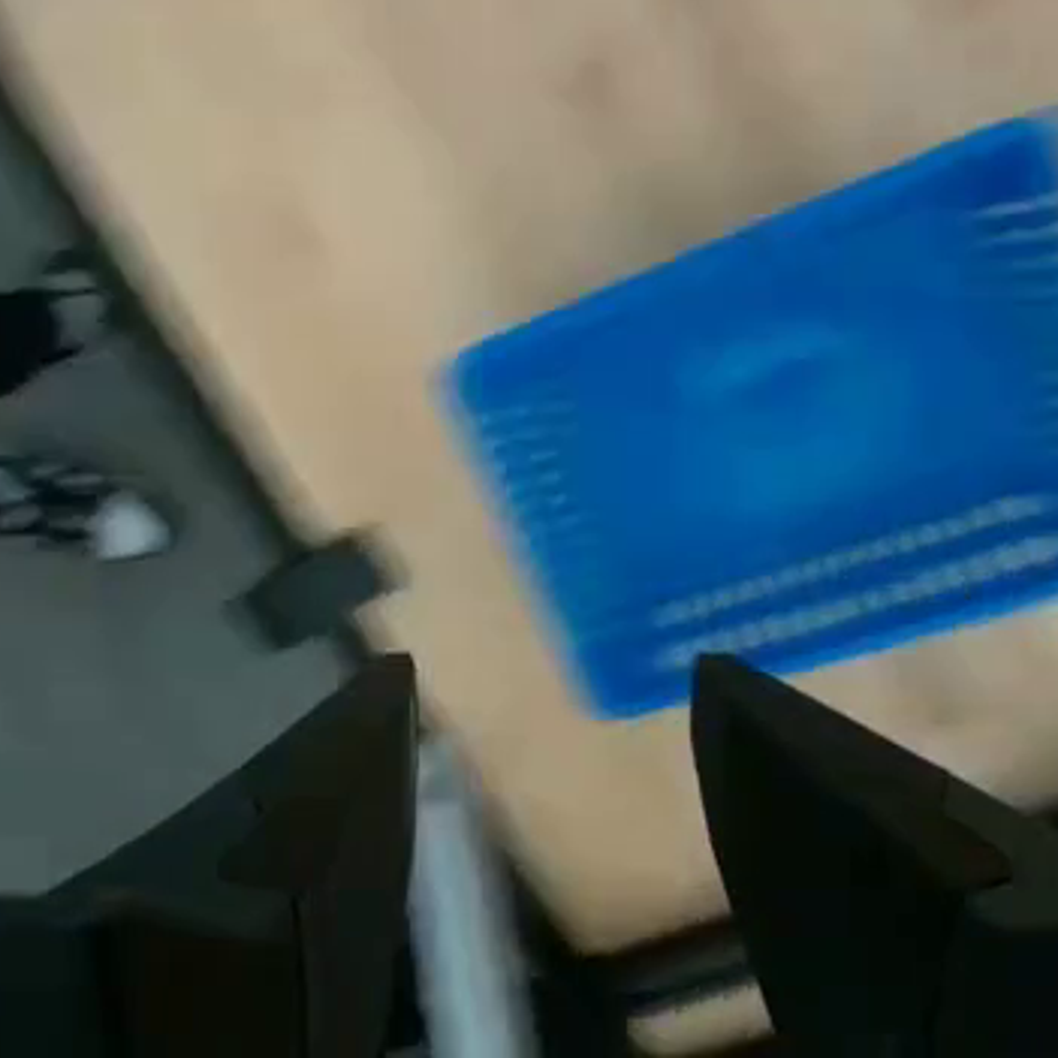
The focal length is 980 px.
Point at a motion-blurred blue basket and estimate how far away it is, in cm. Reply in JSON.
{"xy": [821, 411], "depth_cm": 29.1}
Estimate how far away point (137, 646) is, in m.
1.413
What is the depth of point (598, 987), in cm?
35.9
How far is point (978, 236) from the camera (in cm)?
26.5
